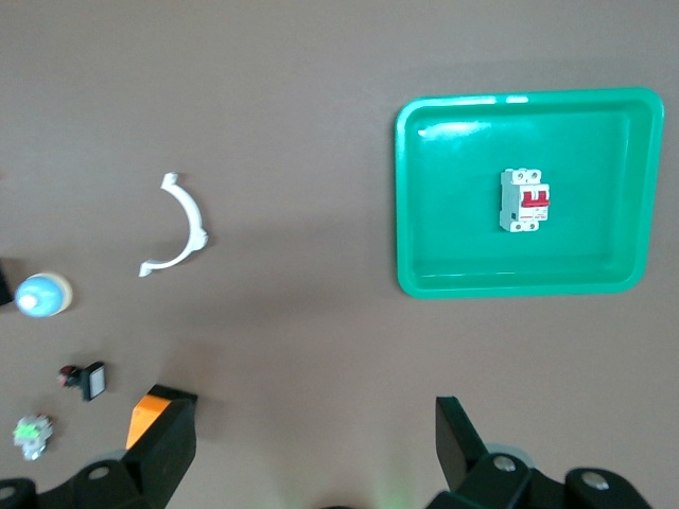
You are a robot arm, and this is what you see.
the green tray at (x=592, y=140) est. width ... 33.6 cm
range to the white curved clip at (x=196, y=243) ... 57.3 cm
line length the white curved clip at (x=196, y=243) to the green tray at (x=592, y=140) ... 55.4 cm
